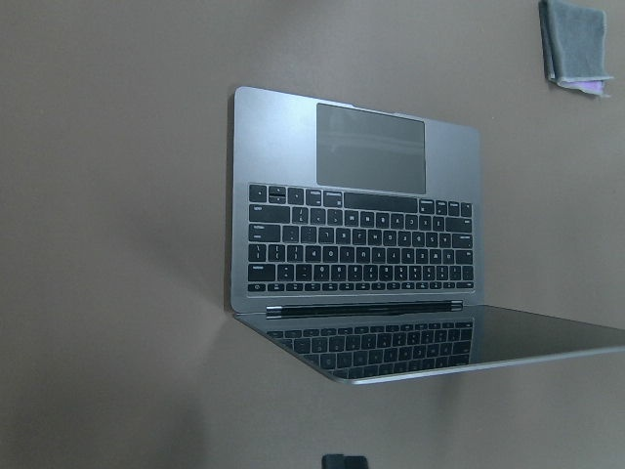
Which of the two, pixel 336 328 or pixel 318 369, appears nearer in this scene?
pixel 318 369

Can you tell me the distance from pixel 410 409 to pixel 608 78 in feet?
1.872

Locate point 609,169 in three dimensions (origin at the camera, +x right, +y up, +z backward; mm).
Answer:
(442, 101, -674)

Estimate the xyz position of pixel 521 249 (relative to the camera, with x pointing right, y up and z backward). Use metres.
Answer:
(0.267, -0.016, -0.580)

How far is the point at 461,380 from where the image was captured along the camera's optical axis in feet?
1.713

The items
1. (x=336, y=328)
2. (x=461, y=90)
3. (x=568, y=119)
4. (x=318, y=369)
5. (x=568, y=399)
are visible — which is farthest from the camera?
(x=568, y=119)

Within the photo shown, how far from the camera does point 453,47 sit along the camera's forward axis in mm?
557

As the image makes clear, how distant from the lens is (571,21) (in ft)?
2.115

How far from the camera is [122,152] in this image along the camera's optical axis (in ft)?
1.259

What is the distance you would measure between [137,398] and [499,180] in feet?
1.559

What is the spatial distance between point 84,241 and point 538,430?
56.3 cm

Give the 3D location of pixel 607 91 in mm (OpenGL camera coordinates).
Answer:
(449, 222, -688)

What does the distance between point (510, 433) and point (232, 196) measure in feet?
1.431

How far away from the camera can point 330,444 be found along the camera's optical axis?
1.465 feet

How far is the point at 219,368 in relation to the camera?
0.405 meters

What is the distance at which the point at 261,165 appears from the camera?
1.402 ft

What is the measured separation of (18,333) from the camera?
342mm

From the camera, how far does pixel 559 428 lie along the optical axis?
0.585 metres

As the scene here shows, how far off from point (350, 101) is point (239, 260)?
21.1 centimetres

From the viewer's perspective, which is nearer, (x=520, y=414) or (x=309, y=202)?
(x=309, y=202)

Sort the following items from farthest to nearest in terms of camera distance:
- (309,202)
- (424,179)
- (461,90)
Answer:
(461,90) > (424,179) > (309,202)

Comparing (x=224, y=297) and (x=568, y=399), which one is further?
(x=568, y=399)

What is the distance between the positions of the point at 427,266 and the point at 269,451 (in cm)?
24.9
